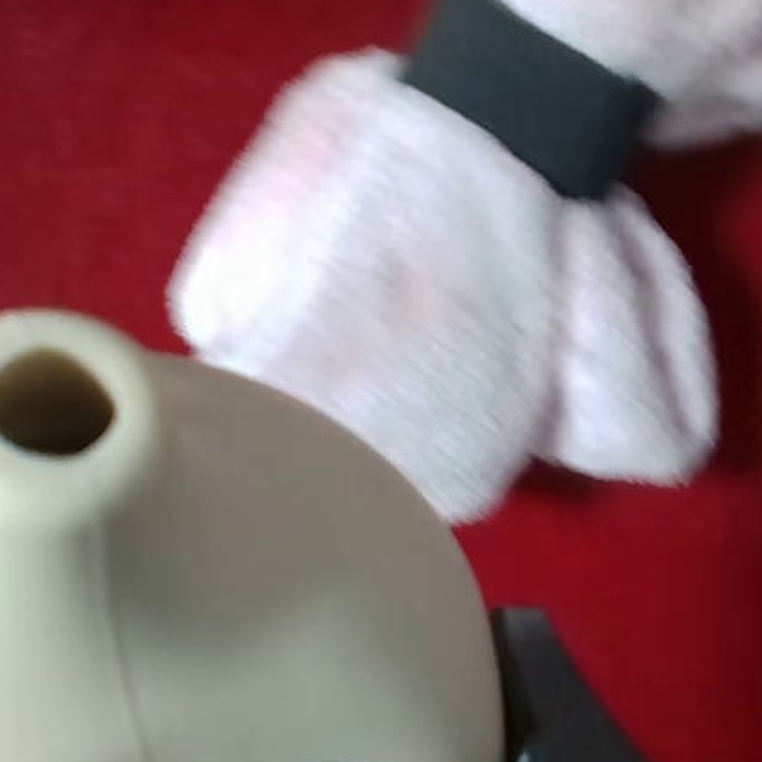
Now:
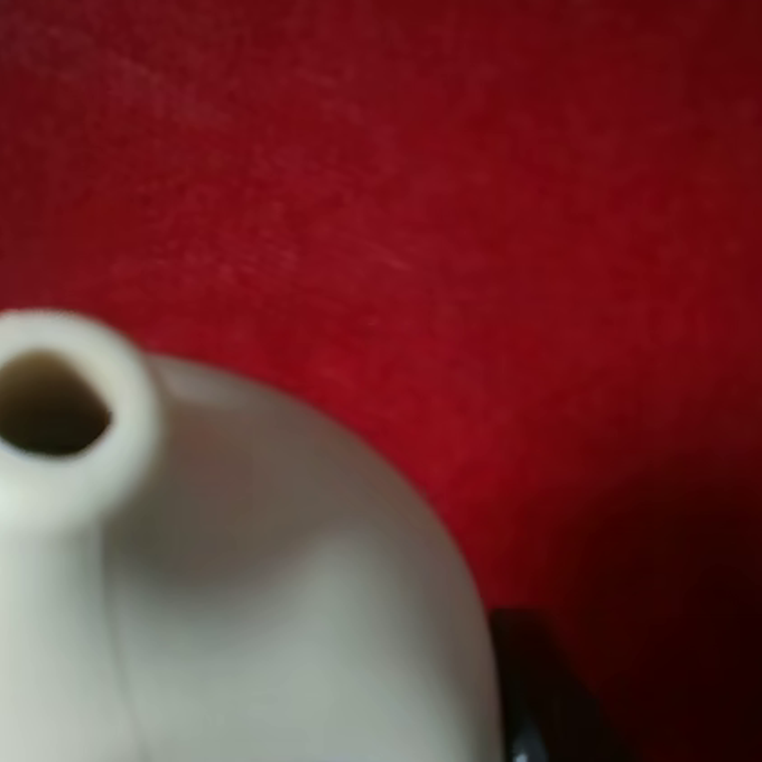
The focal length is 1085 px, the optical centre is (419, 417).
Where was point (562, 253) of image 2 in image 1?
out of view
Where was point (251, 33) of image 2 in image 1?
out of view
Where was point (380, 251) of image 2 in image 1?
out of view
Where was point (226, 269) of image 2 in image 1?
out of view
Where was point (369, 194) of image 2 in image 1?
out of view
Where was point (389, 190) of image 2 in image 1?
out of view
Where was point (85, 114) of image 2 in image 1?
out of view
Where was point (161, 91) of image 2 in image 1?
out of view
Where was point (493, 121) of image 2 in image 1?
out of view
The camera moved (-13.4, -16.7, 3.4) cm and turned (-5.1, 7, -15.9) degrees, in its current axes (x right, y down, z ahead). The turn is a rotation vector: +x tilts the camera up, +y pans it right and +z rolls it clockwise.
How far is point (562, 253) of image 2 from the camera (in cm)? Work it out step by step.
In image 1: out of view, so can't triangulate
Depth by eye: about 23.0 cm
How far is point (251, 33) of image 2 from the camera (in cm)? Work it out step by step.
In image 1: out of view, so can't triangulate
Depth by eye: about 22.9 cm
